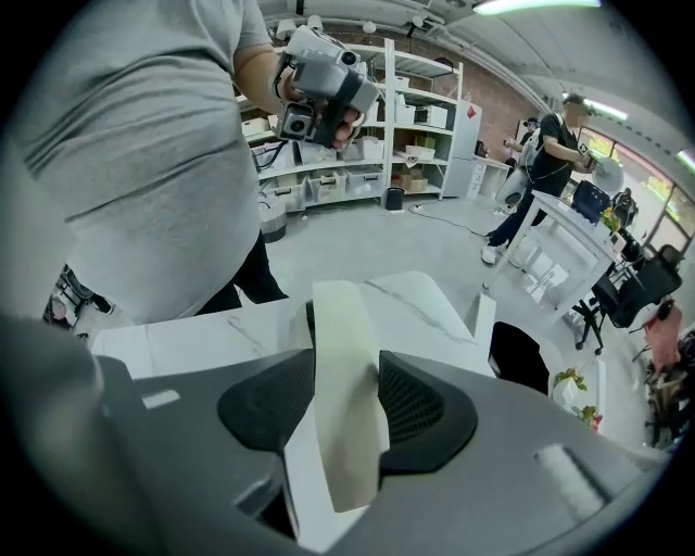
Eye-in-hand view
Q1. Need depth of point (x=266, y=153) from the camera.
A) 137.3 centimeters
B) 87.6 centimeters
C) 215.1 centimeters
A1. A) 137.3 centimeters

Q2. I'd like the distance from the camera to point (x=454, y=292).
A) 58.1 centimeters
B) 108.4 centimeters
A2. B) 108.4 centimeters

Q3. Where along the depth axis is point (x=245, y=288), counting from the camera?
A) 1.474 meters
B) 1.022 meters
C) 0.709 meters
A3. C) 0.709 meters

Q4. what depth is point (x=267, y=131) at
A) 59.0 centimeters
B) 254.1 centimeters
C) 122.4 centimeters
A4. C) 122.4 centimeters

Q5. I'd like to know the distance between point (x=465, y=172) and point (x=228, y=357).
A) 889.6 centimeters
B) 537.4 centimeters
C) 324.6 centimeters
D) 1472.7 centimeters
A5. C) 324.6 centimeters

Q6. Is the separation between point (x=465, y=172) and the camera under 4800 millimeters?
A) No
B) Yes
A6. B) Yes

